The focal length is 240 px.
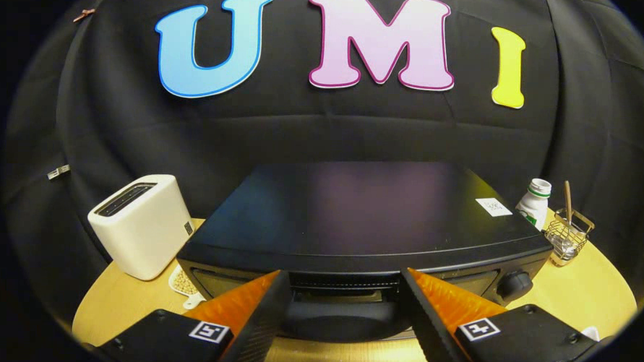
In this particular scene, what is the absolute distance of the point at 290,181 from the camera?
0.276 m

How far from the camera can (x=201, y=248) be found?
6.55 inches

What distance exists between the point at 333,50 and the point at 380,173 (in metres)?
0.368

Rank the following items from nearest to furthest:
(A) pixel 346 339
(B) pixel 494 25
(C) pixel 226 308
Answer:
(C) pixel 226 308 → (A) pixel 346 339 → (B) pixel 494 25

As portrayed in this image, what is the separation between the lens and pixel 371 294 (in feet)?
0.476

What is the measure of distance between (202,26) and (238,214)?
21.50 inches

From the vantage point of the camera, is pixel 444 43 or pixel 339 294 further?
pixel 444 43

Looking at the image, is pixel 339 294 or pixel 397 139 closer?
pixel 339 294

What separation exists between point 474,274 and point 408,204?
3.89 inches

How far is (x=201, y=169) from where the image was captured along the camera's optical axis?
0.562 metres

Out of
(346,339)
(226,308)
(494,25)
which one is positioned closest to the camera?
(226,308)

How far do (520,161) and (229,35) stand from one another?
0.953 metres

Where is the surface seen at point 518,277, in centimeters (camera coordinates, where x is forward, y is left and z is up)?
(13.4, -16.5, -9.8)

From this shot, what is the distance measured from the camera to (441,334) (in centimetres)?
6.4

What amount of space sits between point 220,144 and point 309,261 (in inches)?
19.04

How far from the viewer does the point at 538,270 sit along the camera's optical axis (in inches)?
5.38

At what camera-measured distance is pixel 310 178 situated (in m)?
0.278

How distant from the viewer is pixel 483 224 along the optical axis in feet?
0.560

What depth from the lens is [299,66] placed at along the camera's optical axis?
46.9cm

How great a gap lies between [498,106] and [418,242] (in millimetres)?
630

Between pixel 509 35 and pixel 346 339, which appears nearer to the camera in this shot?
pixel 346 339

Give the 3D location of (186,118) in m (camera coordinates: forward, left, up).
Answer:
(0.501, 0.342, 0.175)

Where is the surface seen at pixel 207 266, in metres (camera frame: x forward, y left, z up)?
(0.152, 0.088, -0.073)
